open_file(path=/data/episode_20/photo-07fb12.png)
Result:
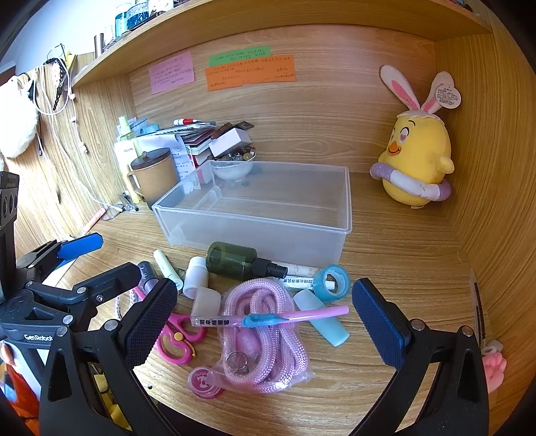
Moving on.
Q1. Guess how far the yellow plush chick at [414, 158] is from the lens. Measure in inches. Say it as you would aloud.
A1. ten inches

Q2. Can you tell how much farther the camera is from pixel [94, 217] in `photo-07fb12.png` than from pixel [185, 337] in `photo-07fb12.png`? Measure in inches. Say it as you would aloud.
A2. eight inches

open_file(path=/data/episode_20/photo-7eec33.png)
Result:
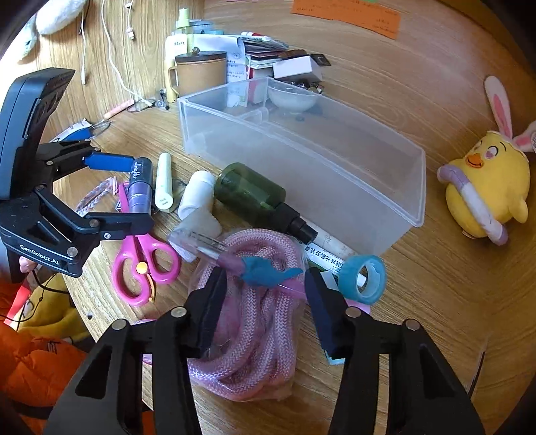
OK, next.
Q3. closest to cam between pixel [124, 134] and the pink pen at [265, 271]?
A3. the pink pen at [265, 271]

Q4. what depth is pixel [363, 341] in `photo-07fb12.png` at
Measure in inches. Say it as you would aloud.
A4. six inches

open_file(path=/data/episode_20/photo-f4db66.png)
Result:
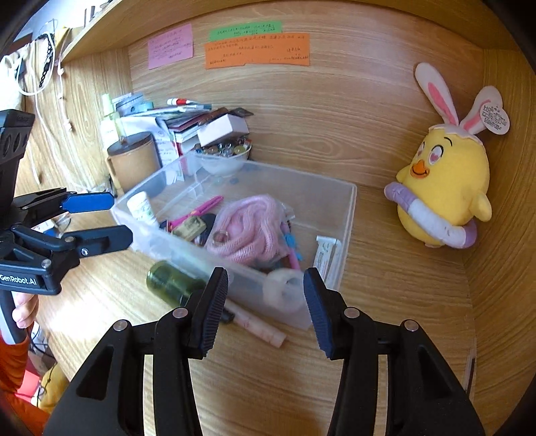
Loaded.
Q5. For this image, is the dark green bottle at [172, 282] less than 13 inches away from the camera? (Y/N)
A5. Y

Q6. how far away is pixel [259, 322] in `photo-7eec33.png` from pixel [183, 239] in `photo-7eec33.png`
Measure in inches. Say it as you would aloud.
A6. three inches

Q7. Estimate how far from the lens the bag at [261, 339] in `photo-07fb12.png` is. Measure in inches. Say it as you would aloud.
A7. six inches

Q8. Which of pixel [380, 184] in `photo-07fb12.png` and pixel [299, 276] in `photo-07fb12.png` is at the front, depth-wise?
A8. pixel [299, 276] in `photo-07fb12.png`

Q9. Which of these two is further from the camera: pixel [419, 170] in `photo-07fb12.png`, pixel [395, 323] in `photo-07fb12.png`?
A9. pixel [419, 170] in `photo-07fb12.png`

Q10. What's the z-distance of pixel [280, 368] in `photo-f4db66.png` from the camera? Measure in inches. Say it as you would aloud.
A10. six inches

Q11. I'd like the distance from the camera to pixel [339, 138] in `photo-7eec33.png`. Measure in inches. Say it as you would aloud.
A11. ten inches

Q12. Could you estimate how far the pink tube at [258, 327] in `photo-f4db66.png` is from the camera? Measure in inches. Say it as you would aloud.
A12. seven inches

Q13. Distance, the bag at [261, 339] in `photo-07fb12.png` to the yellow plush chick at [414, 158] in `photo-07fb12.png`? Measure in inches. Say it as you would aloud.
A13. thirteen inches

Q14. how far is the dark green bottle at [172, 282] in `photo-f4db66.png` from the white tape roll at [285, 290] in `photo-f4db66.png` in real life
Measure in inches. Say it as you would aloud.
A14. four inches

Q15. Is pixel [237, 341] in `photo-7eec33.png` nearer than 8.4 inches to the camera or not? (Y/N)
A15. Y

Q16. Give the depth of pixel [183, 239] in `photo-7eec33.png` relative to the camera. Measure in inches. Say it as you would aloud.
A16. five inches

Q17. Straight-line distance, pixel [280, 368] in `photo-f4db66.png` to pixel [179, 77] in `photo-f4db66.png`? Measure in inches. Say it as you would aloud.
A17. twenty-one inches

